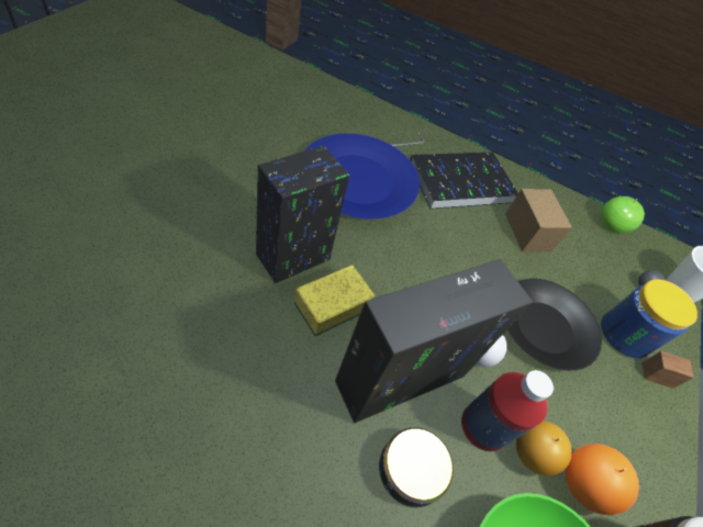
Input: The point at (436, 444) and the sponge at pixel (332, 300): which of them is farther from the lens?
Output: the sponge at pixel (332, 300)
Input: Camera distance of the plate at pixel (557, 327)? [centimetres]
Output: 73.8cm
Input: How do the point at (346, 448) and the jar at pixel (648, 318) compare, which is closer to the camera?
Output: the point at (346, 448)
